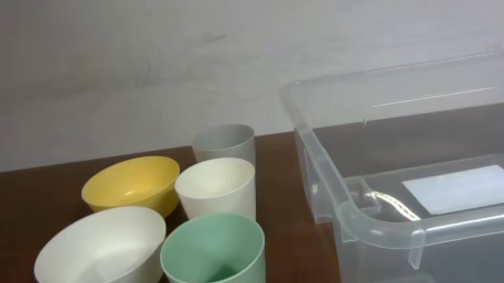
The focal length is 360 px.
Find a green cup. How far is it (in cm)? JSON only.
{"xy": [213, 260], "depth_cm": 29.8}
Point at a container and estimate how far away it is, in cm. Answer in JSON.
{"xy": [458, 150], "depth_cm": 45.1}
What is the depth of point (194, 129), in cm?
60.6
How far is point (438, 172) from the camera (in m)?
0.44
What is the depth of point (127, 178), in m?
0.48
